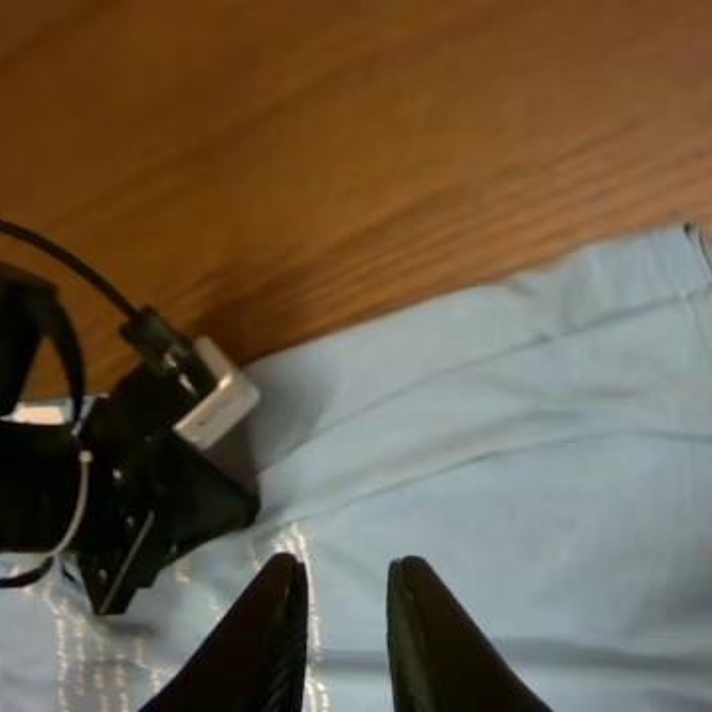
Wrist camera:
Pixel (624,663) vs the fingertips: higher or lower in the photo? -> Lower
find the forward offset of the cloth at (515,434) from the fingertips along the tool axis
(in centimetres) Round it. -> 21 cm
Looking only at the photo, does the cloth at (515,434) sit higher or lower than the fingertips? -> Higher
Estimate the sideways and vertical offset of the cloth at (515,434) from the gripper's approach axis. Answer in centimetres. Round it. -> Right: 9 cm and down: 10 cm
